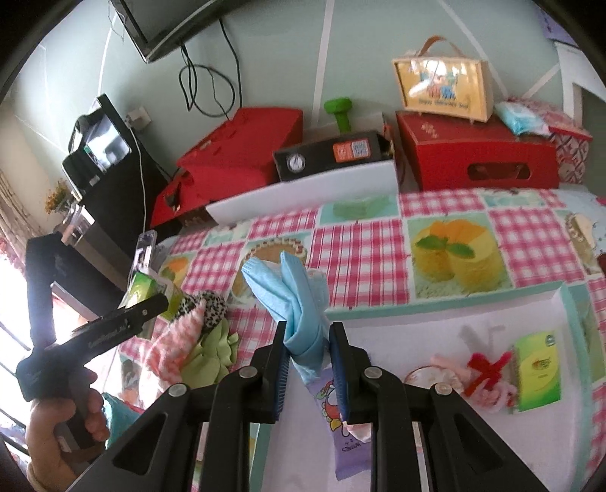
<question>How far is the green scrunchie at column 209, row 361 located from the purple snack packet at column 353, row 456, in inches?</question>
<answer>7.6 inches.</answer>
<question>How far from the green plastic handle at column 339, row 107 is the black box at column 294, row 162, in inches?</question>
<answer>9.9 inches.</answer>
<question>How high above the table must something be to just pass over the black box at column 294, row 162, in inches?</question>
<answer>2.8 inches.</answer>
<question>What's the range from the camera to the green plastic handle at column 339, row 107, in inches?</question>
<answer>18.2 inches.</answer>
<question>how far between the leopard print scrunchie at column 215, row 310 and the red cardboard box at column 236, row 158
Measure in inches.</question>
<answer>11.6 inches.</answer>
